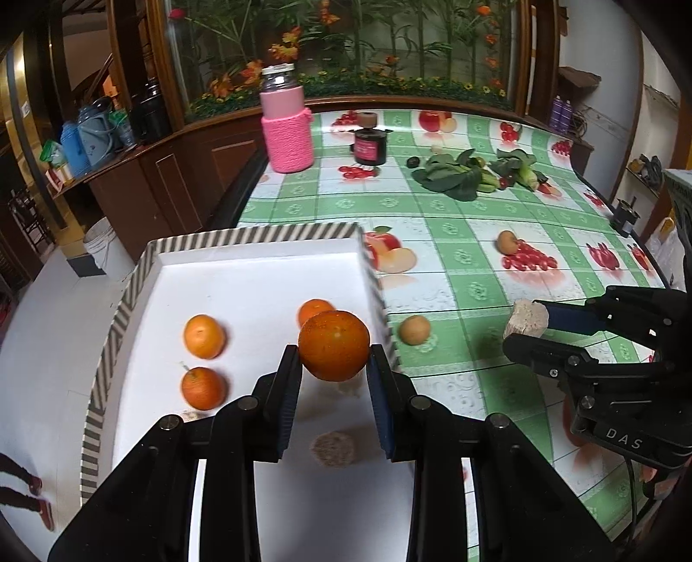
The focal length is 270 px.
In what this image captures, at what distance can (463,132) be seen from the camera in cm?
48.0

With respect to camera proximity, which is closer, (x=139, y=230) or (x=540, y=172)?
(x=540, y=172)

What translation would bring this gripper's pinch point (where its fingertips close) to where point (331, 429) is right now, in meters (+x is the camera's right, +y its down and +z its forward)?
(-0.001, 0.062, 0.028)

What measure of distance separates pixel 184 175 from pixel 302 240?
50.26 inches

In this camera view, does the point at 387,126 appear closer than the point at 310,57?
Yes

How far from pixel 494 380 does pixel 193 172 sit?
1.48 m

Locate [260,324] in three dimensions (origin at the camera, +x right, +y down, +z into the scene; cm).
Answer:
(-6.1, 3.4, 21.4)

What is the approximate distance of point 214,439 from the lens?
0.06 meters

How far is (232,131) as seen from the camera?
3.431 feet

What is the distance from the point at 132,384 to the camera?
0.17m

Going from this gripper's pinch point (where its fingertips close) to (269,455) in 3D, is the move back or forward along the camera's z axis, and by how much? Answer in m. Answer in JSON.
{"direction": "back", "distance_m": 0.064}

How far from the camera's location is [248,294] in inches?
9.27

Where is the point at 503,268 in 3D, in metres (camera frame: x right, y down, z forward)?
(0.188, -0.017, 0.251)

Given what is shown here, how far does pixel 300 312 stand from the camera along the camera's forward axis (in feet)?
0.66

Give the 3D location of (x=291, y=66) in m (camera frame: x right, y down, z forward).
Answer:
(-0.062, -0.328, 0.301)

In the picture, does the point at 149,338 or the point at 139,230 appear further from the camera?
the point at 139,230

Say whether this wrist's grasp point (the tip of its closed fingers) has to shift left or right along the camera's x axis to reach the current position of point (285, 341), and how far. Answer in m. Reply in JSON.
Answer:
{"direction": "left", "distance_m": 0.037}

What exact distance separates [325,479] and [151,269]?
0.25 m

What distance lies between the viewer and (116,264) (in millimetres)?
1310

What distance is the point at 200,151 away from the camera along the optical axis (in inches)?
43.15

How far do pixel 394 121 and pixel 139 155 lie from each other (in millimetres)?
1146

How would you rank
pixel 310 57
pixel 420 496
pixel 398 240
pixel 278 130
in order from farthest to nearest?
pixel 310 57 > pixel 278 130 > pixel 398 240 > pixel 420 496

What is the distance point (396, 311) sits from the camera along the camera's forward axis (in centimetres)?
22.7

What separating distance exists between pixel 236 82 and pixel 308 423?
4.386 feet

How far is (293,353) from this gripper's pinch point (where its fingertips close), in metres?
0.03

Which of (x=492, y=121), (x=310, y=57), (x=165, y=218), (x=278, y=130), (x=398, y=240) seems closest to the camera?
(x=398, y=240)

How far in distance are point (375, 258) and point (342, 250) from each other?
35 millimetres
